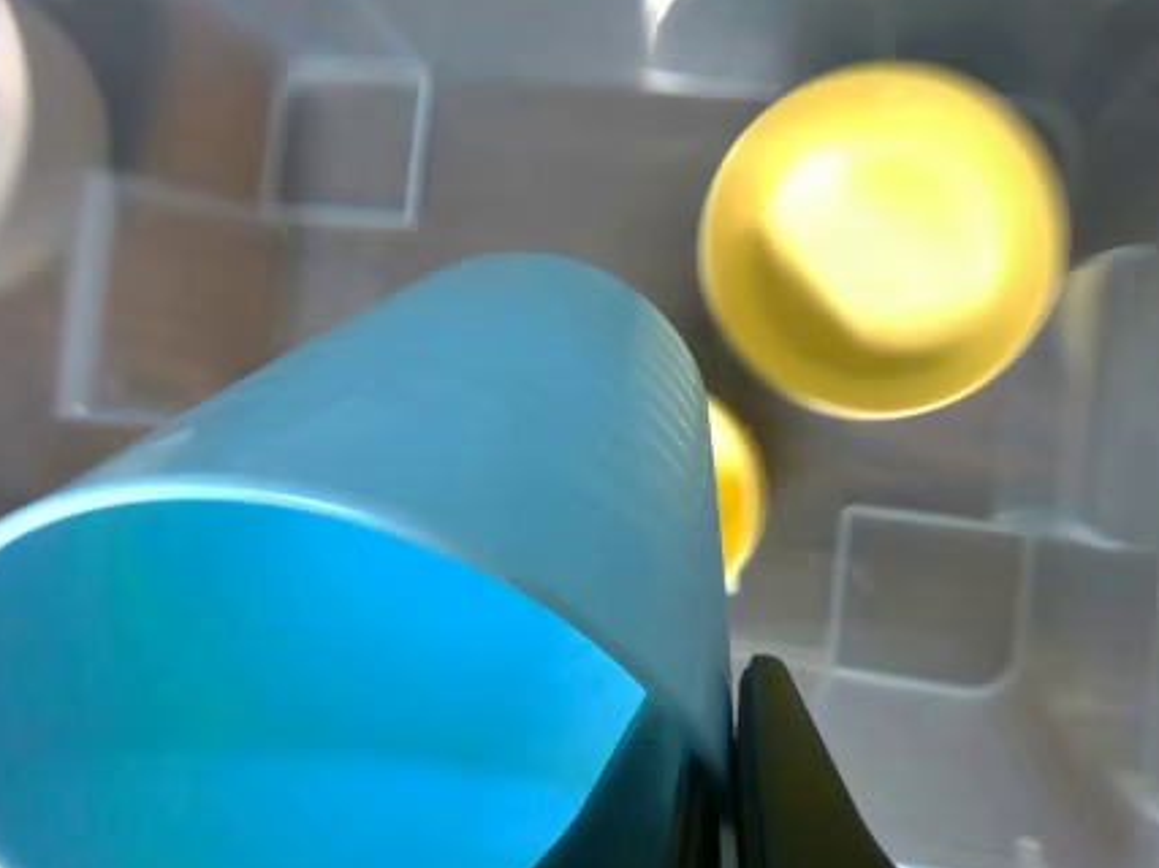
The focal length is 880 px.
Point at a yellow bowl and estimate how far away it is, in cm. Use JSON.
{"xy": [880, 231], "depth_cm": 33.1}
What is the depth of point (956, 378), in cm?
30.3
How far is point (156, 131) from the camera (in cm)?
41.8
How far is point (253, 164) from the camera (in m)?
0.409
